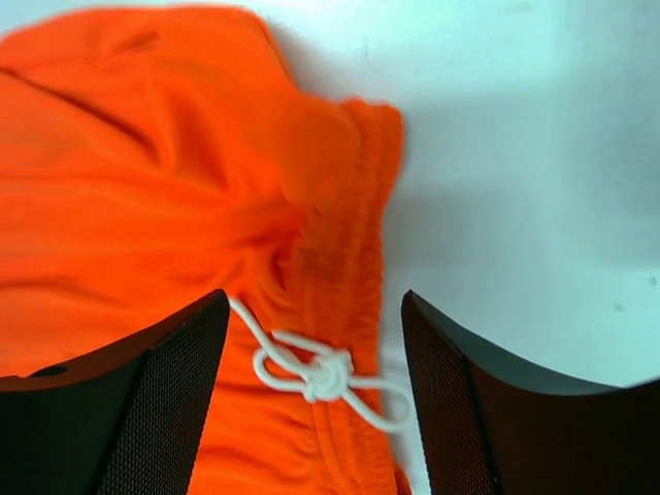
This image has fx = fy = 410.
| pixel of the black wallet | not in the image |
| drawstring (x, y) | (x=322, y=373) |
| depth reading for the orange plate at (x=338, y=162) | not visible |
